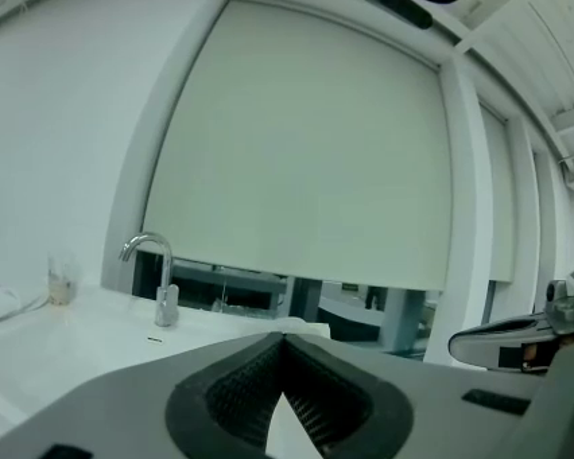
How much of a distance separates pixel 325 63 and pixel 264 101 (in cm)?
44.9

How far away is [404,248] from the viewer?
3.081 feet

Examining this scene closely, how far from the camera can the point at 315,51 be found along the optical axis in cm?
92.2

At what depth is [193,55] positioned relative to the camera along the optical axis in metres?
0.785

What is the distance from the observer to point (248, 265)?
788 millimetres

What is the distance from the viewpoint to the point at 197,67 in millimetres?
791

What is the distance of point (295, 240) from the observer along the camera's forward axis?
83.1 cm

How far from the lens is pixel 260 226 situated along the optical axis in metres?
0.807

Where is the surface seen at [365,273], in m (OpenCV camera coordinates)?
(0.360, 0.201, 0.887)

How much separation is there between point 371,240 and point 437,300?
0.634 m

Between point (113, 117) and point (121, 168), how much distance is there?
8.56 inches

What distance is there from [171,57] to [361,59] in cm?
103.1

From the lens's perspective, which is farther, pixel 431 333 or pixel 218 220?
pixel 431 333

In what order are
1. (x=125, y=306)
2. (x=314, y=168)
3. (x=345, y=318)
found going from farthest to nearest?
(x=345, y=318) → (x=314, y=168) → (x=125, y=306)

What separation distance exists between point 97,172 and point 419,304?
191.8cm

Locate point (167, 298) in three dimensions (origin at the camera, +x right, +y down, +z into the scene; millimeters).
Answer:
(-304, 176, 457)

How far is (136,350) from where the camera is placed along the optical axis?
38.6 cm

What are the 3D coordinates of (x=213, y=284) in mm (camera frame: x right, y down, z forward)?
(-494, 374, 1295)

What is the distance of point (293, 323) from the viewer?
1.702ft

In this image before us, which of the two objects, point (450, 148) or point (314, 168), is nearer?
point (314, 168)

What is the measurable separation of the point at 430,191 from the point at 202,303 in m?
1.567

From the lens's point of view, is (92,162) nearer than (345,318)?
Yes

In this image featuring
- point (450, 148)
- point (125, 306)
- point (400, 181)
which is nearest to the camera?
point (125, 306)
